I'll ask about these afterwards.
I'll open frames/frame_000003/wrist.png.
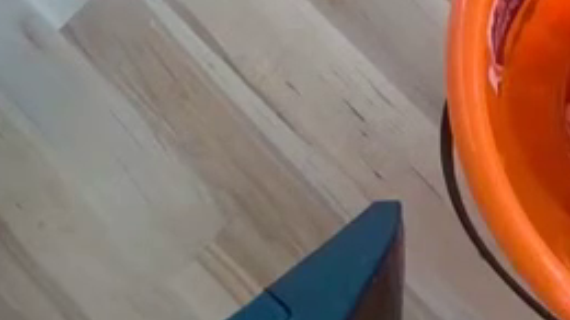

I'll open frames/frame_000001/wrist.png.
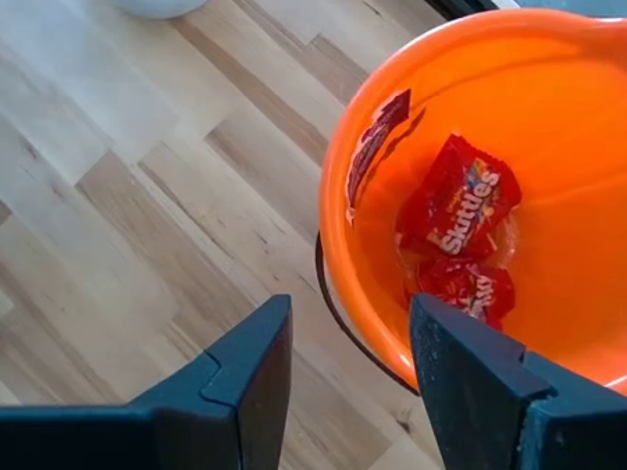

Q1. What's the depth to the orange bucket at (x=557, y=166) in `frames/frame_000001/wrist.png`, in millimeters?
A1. 258 millimetres

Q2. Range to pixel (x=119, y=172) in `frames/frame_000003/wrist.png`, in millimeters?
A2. 343 millimetres

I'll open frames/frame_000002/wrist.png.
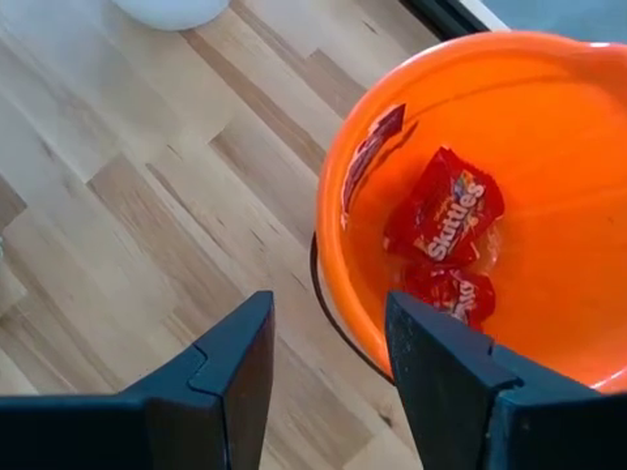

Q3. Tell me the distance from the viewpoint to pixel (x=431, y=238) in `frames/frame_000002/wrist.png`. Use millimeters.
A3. 295 millimetres

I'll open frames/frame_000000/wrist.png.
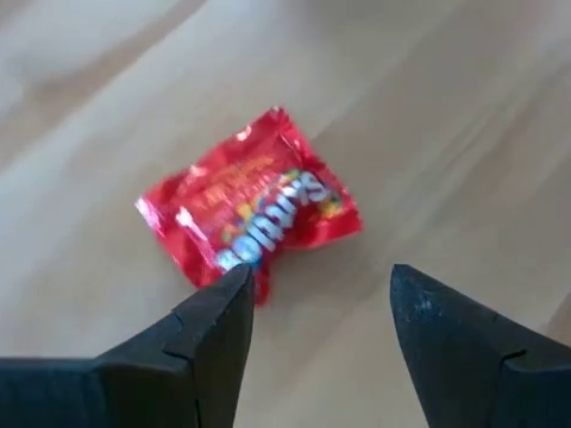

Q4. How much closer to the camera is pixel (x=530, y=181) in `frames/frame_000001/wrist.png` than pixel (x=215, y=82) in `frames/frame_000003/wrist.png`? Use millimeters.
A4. 48 millimetres

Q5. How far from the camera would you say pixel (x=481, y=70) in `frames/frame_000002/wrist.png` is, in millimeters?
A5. 199 millimetres

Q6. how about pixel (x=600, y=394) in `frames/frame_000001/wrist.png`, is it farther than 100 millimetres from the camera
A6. no

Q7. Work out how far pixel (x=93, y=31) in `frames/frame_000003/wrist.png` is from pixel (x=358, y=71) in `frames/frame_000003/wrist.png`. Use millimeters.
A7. 124 millimetres

